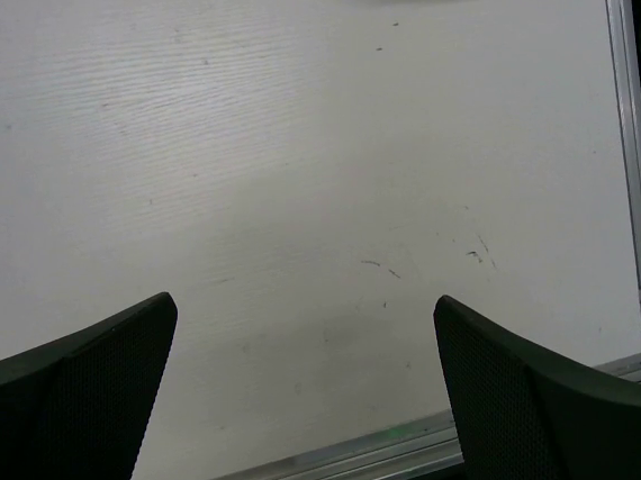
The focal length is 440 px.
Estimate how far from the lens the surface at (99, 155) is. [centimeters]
Around 31.1 centimeters.
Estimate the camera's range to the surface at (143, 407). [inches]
Around 4.9 inches.
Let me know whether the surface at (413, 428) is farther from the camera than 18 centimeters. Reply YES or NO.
YES.
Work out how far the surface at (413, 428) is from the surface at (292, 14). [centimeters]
Around 34.0 centimeters.
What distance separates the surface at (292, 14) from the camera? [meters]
Around 0.320 meters.
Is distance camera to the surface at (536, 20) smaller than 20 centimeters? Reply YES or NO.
NO.
